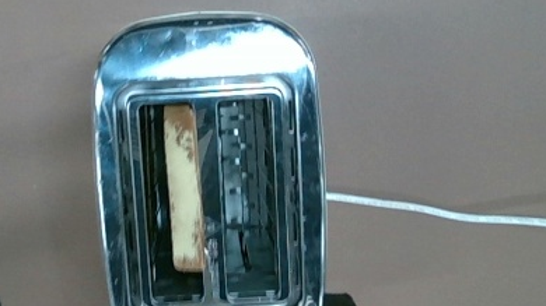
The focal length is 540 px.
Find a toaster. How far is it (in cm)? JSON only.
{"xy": [303, 120], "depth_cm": 35.8}
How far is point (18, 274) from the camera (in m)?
0.56
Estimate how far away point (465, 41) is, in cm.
52.7
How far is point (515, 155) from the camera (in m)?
0.54
